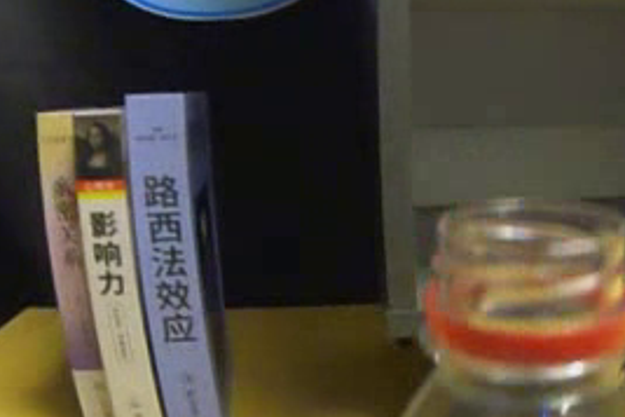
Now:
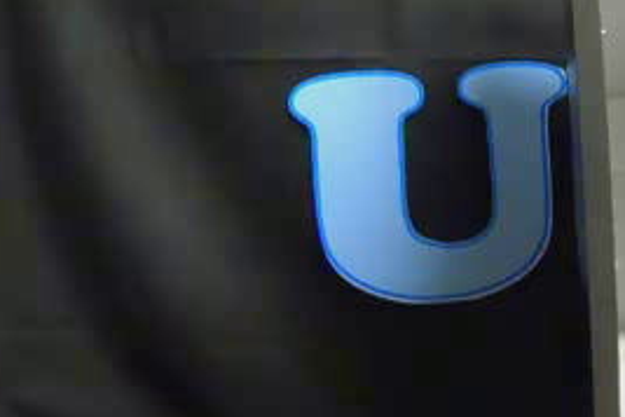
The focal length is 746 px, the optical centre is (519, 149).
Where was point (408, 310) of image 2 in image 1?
[182, 33]
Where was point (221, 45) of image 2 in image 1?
out of view
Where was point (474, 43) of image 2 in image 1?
out of view
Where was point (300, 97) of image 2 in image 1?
out of view
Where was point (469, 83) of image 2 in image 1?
out of view
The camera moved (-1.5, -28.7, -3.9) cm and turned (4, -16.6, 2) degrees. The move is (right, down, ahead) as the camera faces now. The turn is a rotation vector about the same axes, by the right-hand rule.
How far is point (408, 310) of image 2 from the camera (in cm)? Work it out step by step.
In image 1: (182, 33)
Lens distortion: too large to triangulate
Depth ≈ 84.3 cm
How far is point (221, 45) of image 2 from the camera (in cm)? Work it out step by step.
In image 1: out of view, so can't triangulate
Depth ≈ 84.0 cm
